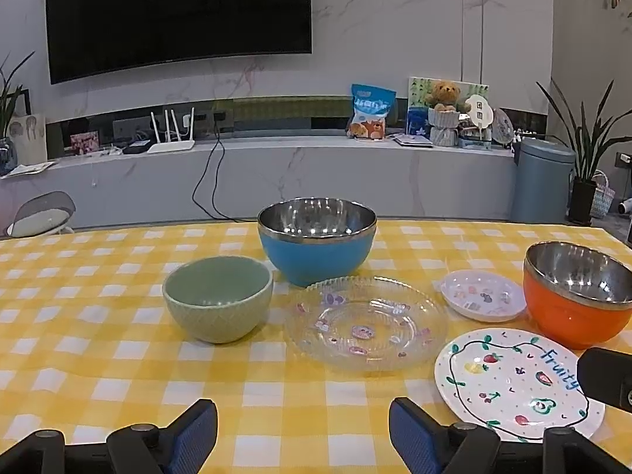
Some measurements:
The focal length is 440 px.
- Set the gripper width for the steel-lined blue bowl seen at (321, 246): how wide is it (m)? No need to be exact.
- roughly 0.12m
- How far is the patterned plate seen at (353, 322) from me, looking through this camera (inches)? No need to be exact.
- 15in.
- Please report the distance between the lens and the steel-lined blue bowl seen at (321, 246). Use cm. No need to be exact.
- Approximately 40cm.
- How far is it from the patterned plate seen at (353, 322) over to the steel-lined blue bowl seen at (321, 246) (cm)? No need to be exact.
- That's roughly 8cm.
